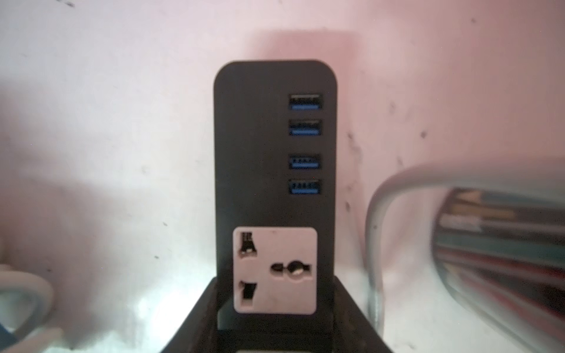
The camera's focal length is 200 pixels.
- the plug breadth (centimeters): 3
- sensor-to-plug distance (centimeters): 8
